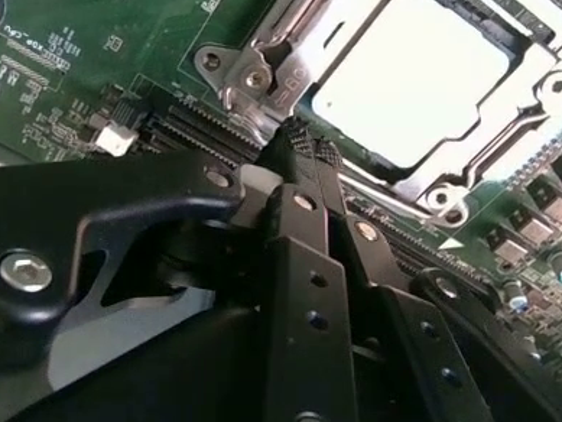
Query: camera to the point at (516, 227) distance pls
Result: Depth: 18.8 centimetres.
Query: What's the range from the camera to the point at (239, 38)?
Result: Roughly 15.8 centimetres.
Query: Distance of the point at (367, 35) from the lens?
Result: Maybe 14.9 centimetres.
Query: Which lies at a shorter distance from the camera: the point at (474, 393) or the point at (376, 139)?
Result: the point at (474, 393)
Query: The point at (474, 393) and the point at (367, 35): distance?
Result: roughly 9.7 centimetres
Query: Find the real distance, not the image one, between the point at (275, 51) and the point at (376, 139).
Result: Close to 3.9 centimetres.
